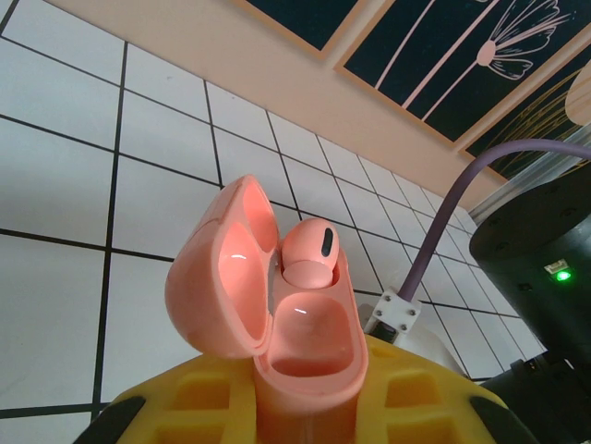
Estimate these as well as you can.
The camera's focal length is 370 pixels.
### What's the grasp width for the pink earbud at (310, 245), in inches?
Something like 0.6 inches.

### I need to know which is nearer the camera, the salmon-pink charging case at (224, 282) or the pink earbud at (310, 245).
That would be the salmon-pink charging case.

